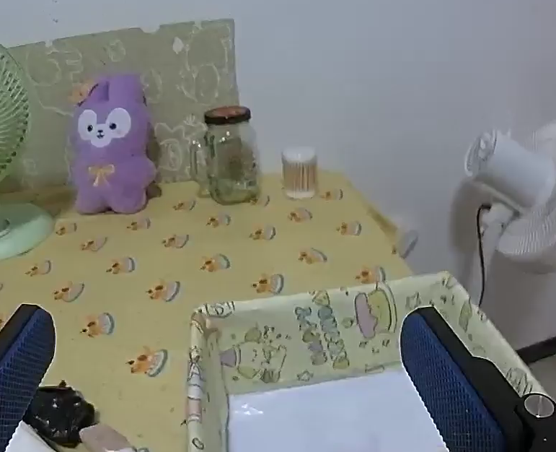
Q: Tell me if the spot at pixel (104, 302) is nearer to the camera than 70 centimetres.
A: Yep.
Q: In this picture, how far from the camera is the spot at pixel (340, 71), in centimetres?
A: About 73.9 centimetres.
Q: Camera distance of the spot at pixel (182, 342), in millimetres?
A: About 392 millimetres.
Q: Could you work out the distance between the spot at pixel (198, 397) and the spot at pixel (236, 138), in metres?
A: About 0.474 metres.
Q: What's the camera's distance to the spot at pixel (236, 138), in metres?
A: About 0.646 metres.
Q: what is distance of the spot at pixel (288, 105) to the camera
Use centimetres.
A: About 75.2 centimetres.
